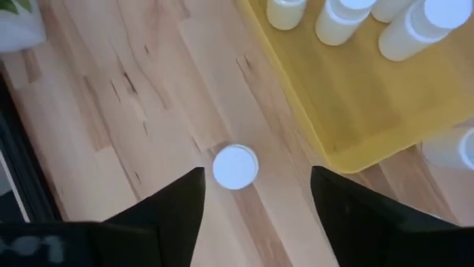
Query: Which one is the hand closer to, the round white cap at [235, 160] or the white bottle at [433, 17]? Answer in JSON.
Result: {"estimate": "round white cap"}
